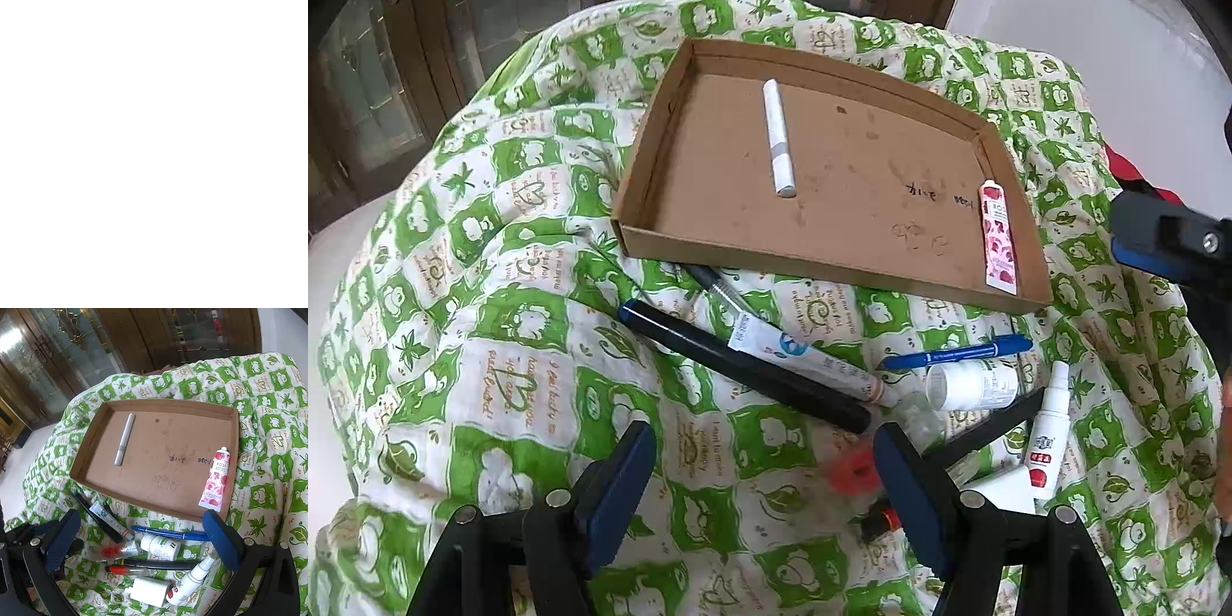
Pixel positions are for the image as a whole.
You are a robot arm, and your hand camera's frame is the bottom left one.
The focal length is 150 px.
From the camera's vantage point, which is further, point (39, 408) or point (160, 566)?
point (39, 408)

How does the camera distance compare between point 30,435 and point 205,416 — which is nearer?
point 205,416

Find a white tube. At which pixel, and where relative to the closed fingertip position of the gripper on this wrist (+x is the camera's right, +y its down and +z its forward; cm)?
[110, 518], offset (-6.9, 6.3, 11.9)

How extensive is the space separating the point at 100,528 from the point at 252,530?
9.81 inches

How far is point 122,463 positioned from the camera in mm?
286

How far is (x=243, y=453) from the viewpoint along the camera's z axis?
209 millimetres

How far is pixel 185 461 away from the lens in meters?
0.26

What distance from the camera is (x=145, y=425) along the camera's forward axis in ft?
1.05

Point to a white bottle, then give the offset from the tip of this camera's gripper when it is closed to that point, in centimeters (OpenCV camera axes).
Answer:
(161, 547), offset (2.4, 9.4, 7.4)

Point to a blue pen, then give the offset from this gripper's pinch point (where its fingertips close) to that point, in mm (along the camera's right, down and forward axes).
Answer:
[170, 533], offset (38, 71, 82)

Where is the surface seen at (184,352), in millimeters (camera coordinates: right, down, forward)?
(220, -721, 744)

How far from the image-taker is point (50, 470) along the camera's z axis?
31.7cm

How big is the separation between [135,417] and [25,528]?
0.35 meters

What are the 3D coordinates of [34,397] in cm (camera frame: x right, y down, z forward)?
(-154.7, -88.5, 128.7)

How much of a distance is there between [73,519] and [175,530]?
170mm

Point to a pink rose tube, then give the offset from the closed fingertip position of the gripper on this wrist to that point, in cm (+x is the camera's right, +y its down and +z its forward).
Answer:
[214,480], offset (10.7, -1.3, 9.0)

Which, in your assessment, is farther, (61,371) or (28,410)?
(28,410)

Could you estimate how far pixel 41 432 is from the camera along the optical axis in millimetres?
1803

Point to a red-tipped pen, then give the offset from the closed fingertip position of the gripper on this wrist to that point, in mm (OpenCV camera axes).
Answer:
(125, 570), offset (-33, 140, 63)

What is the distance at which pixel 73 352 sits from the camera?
31.88 inches

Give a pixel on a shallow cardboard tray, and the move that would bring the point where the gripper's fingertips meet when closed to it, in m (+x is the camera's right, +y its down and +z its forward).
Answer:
(234,450), offset (0.139, -0.060, 0.078)

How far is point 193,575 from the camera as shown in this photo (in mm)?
151

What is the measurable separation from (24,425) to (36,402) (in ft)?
3.12
